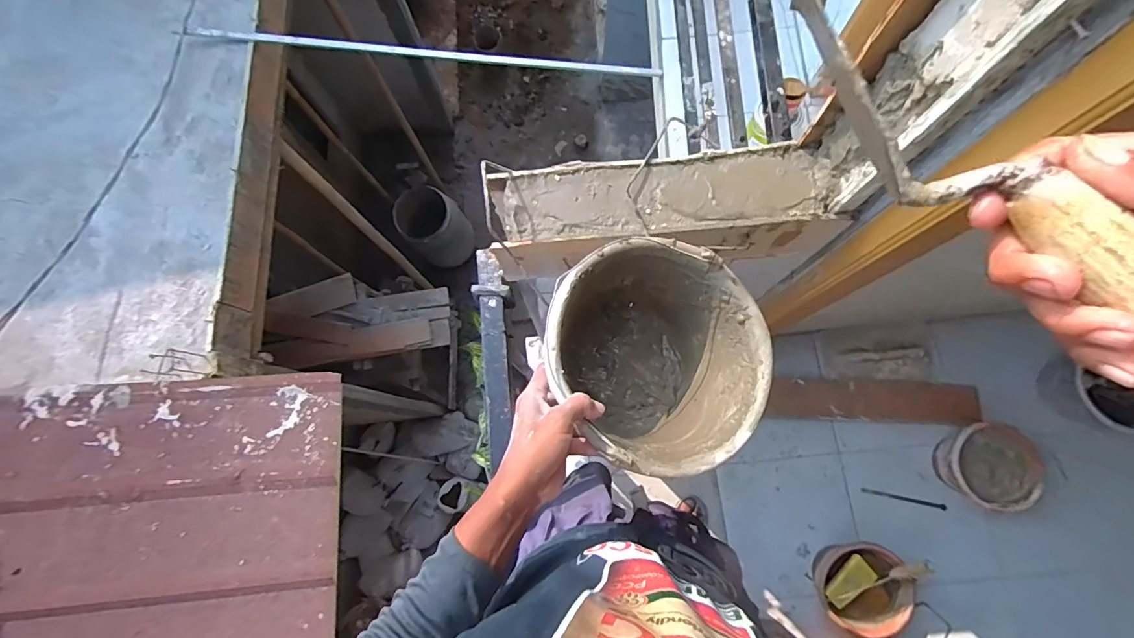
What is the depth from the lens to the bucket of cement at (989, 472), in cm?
145.2
